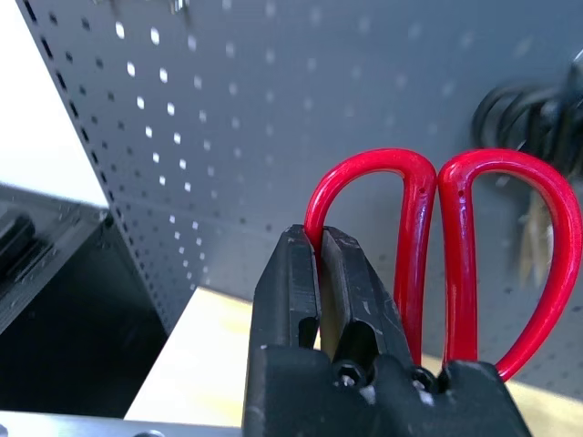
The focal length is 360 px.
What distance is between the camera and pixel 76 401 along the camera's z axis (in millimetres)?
579

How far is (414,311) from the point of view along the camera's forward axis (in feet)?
0.357

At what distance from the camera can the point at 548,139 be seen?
0.147 metres

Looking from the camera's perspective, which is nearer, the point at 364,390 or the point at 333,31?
the point at 364,390

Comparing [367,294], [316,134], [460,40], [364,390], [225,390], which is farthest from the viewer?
[225,390]

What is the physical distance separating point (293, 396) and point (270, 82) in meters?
0.181

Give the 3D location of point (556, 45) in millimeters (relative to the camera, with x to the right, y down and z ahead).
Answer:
(116, -77, 150)

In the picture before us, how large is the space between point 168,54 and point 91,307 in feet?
1.654

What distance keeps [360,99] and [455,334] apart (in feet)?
0.441

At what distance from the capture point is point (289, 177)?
0.251 m

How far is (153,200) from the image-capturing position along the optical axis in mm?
318

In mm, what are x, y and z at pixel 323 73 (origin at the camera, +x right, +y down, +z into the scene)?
(20, -80, 189)

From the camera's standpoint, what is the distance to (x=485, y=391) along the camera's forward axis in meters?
0.062

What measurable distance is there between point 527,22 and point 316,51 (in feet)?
0.305

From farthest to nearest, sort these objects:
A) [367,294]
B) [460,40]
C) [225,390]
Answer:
[225,390]
[460,40]
[367,294]

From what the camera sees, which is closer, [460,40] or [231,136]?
[460,40]

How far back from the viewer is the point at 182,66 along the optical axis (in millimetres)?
210

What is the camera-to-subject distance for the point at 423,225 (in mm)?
107

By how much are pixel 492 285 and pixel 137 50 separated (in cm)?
29.3

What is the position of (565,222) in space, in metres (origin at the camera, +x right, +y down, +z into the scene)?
(0.081, -0.001, 0.101)

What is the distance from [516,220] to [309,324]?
0.197 metres

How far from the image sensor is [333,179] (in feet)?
0.374
